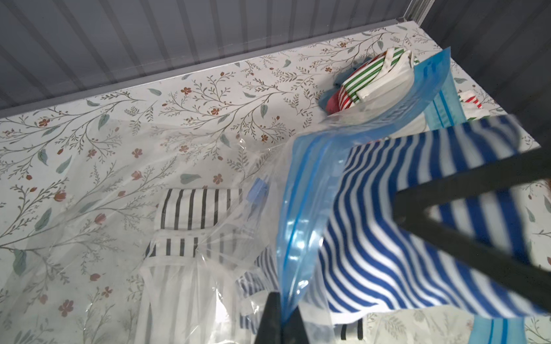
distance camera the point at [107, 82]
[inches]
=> around 18.0 inches
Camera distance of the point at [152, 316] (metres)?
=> around 0.273 metres
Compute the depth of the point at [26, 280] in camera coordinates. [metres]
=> around 0.285 metres
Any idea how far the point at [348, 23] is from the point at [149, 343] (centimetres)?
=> around 72.1 centimetres
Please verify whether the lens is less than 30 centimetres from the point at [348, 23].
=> no
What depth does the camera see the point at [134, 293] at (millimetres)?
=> around 284 millimetres
